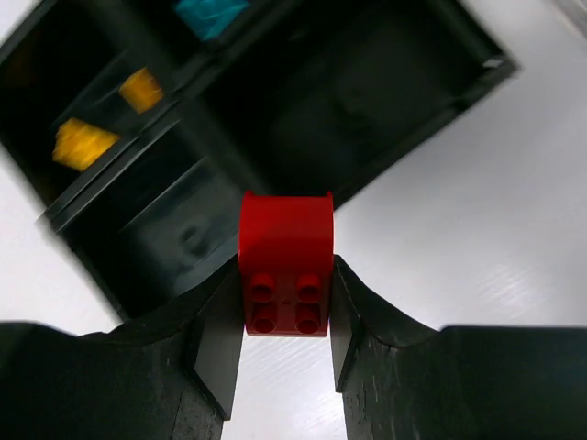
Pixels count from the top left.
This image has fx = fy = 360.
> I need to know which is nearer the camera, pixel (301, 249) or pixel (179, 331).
Pixel (179, 331)
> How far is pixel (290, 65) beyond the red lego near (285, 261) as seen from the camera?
0.147 m
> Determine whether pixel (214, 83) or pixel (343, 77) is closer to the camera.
Pixel (214, 83)
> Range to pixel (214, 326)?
0.090 m
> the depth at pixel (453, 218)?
0.277 m
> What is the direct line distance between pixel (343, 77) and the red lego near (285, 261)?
0.204 m
